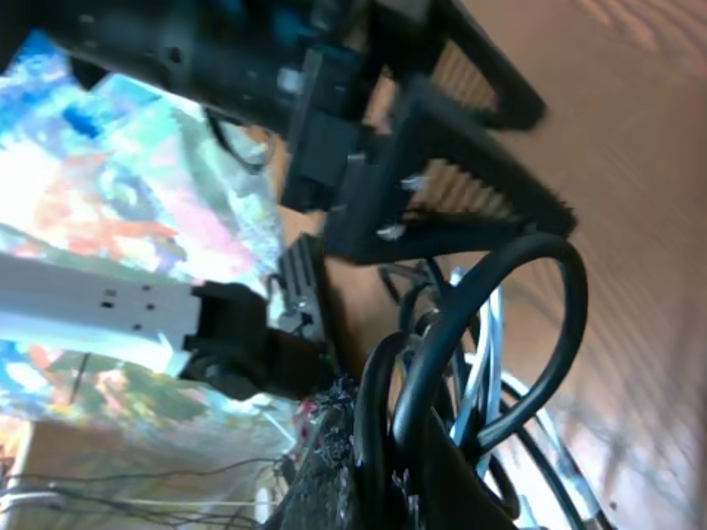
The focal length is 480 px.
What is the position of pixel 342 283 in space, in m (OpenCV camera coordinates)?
(-0.012, 0.021, 0.559)

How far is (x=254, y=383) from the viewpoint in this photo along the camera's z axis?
16.36 inches

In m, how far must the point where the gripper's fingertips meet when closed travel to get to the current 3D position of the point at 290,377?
0.36

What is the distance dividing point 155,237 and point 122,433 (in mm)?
757

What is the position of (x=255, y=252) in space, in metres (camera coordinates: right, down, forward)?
(-0.228, -0.029, 1.124)

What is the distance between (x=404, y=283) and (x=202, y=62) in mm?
336

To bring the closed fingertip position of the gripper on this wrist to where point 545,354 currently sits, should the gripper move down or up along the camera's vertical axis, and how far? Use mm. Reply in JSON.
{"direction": "down", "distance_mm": 30}

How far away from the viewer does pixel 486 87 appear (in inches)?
8.49

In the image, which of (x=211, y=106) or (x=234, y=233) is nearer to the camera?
(x=211, y=106)

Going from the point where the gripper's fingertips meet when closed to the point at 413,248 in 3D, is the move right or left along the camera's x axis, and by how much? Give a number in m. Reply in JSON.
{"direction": "right", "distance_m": 0.020}

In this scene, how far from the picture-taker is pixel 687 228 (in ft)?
1.00

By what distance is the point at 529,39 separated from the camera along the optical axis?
0.48 meters

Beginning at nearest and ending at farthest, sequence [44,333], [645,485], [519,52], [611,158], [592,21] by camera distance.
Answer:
[645,485]
[44,333]
[611,158]
[592,21]
[519,52]

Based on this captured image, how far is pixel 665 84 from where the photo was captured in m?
0.35

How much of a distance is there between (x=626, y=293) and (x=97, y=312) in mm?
370

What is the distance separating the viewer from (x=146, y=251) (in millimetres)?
1050

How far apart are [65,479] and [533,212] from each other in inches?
62.47

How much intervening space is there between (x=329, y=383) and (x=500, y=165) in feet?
1.14

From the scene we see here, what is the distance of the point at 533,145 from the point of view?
424mm

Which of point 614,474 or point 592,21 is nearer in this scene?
point 614,474

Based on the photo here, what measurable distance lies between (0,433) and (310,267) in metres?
1.26

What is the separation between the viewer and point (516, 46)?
490 millimetres

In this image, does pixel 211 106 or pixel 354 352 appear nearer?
pixel 211 106

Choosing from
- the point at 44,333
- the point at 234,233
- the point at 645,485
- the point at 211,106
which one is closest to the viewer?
the point at 211,106

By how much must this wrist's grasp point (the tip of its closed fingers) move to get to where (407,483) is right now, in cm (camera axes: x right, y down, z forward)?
(0.6, -0.1, -2.2)

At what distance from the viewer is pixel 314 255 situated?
0.60m

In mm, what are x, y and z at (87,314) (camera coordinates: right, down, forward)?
(-189, 35, 343)
